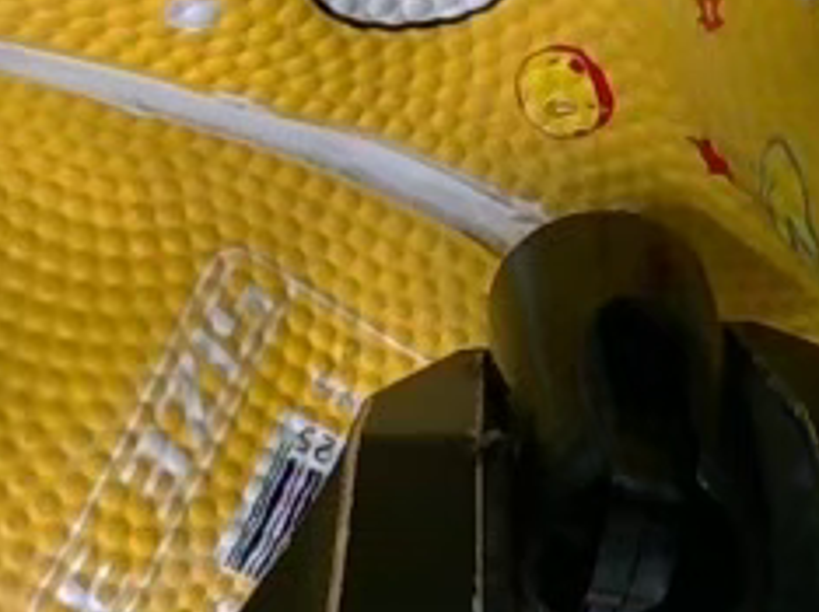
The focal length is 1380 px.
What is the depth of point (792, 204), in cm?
9.4
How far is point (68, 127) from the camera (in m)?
0.102
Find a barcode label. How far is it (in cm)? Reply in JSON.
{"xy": [281, 480], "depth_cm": 10.5}
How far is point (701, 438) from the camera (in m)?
0.088
